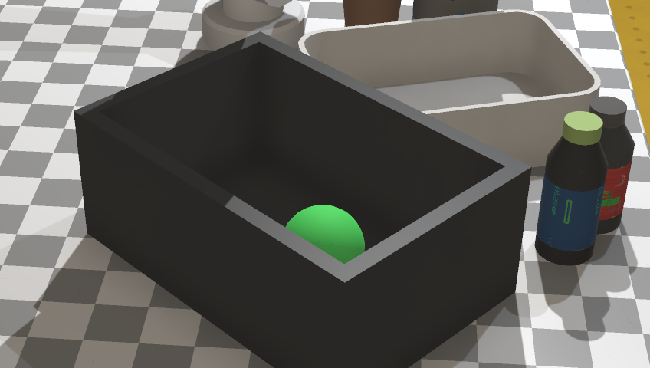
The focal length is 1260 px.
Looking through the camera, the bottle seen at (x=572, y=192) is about ninety-nine centimetres away.
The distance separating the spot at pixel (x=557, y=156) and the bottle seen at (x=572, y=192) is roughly three centimetres.
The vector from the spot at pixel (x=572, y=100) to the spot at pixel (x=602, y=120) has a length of eleven centimetres.
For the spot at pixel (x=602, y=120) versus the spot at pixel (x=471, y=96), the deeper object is the spot at pixel (x=471, y=96).
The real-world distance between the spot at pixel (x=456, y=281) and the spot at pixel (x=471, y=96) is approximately thirty-seven centimetres.
